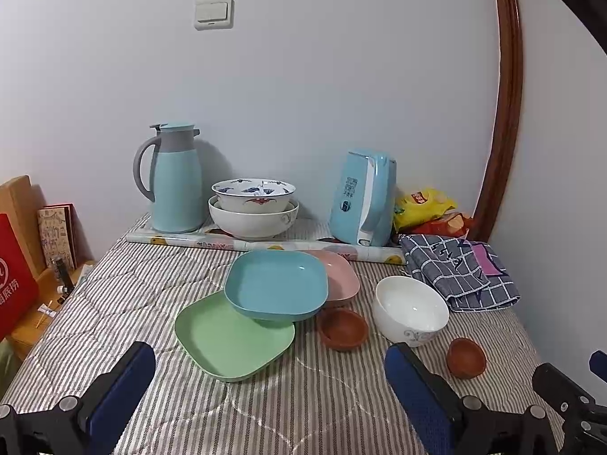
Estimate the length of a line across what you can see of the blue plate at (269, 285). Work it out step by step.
True size ≈ 14.5 cm
Opposite edges: (225, 282), (328, 288)
Apparent size = √((328 − 225)² + (288 − 282)²) = 103 px
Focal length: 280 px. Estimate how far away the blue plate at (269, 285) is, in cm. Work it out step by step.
Distance from the camera = focal length × true size / apparent size = 280 × 14.5 / 103 = 39.4 cm
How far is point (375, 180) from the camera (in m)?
0.46
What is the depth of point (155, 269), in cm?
48.9
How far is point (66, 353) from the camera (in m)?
0.30
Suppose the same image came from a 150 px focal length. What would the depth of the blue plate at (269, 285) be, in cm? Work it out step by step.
Distance from the camera = focal length × true size / apparent size = 150 × 14.5 / 103 = 21.1 cm
